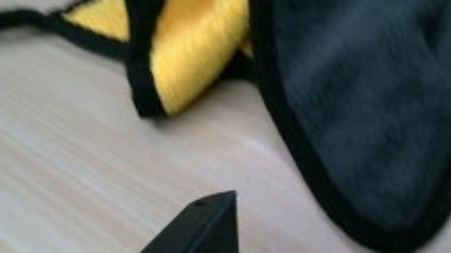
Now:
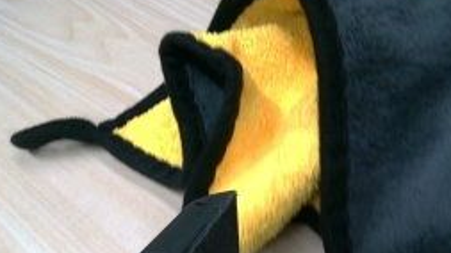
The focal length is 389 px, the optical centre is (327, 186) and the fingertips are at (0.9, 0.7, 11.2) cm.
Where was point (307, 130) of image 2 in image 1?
out of view
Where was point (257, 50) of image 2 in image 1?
out of view
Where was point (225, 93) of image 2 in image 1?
out of view
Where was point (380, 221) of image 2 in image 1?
[307, 58]
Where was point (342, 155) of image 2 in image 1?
out of view
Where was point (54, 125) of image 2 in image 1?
[1, 16]
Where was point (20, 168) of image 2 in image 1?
out of view
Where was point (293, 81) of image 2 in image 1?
out of view
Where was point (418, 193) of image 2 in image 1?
[337, 34]
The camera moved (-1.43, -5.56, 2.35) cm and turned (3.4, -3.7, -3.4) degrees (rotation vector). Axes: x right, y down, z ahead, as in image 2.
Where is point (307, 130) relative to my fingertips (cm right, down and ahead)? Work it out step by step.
Same point in image 1: out of view, so can't triangulate
Estimated depth ≈ 16.6 cm
Right of the camera = (x − centre x) × depth ÷ focal length = (307 − 327) × 16.6 ÷ 389 = -0.9 cm
Down from the camera = (y − centre y) × depth ÷ focal length = (130 − 186) × 16.6 ÷ 389 = -2.4 cm
Offset = (right, down, depth) − fingertips = (-0.9, -2.4, 16.6) − (0.9, 0.7, 11.2) = (-1.8, -3.1, 5.4) cm
Between the fingers? no
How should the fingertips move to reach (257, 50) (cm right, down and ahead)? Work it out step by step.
Same point in image 1: out of view, so can't triangulate
Estimated depth ≈ 18.1 cm
Right of the camera = (x − centre x) × depth ÷ focal length = (257 − 327) × 18.1 ÷ 389 = -3.3 cm
Down from the camera = (y − centre y) × depth ÷ focal length = (50 − 186) × 18.1 ÷ 389 = -6.3 cm
Offset = (right, down, depth) − fingertips = (-3.3, -6.3, 18.1) − (0.9, 0.7, 11.2) = (-4.2, -7.0, 6.9) cm
Between the fingers? no
